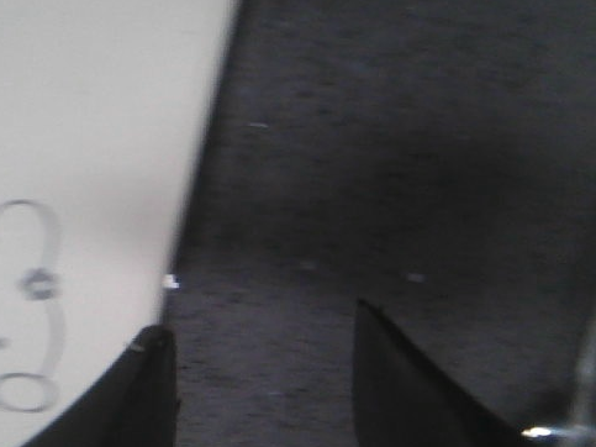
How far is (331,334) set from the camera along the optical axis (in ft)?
0.726

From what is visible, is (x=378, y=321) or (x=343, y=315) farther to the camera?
(x=343, y=315)

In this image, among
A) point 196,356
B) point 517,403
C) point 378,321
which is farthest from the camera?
point 517,403

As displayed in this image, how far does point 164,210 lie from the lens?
20.2cm

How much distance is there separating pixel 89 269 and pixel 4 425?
0.204 feet

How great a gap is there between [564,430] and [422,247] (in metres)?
0.090

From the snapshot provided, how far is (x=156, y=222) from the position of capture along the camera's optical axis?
0.203m

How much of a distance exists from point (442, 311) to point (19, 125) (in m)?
0.160

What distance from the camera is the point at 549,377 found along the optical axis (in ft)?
0.771

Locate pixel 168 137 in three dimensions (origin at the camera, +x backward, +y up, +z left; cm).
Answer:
(-20.0, 2.9, 4.3)

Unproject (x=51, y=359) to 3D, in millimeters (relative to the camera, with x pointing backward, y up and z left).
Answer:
(-207, -47, 85)

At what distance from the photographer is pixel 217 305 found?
0.213m

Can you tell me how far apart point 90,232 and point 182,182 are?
0.035m

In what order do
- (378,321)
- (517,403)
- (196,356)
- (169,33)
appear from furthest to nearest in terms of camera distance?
(517,403) → (196,356) → (169,33) → (378,321)

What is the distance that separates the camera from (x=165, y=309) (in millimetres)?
210

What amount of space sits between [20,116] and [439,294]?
15.6cm

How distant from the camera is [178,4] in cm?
19.3

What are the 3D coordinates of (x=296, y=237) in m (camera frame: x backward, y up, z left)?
(-0.213, -0.005, 0.000)

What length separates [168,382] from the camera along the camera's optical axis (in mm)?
104

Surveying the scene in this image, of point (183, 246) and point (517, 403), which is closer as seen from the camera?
point (183, 246)

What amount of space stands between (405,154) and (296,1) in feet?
0.209

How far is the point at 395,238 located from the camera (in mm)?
218

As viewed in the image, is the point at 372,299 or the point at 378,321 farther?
the point at 372,299
